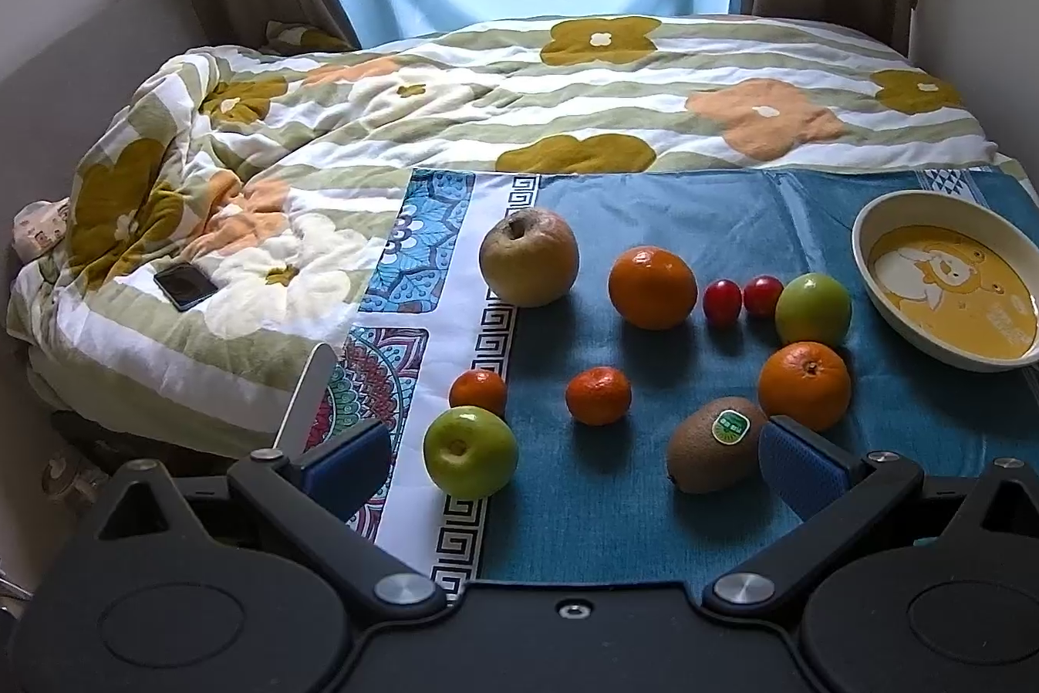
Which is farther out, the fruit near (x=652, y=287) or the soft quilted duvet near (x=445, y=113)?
The soft quilted duvet.
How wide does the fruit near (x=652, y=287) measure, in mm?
Roughly 62mm.
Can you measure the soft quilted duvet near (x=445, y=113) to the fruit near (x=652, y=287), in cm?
Roughly 84.8cm.
